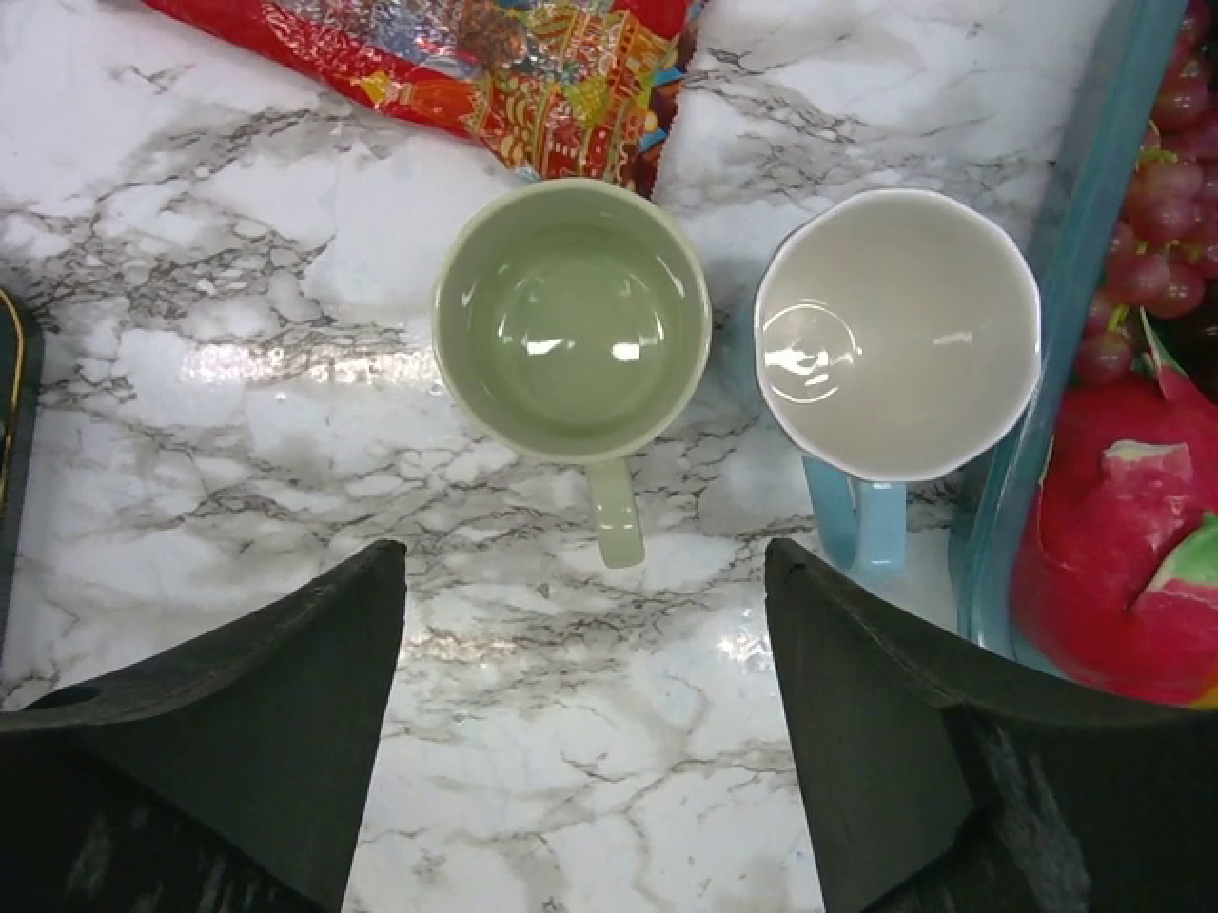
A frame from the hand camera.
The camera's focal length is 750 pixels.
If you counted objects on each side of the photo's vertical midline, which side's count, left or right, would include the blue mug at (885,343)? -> Right.
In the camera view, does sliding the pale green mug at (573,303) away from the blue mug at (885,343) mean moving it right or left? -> Left.
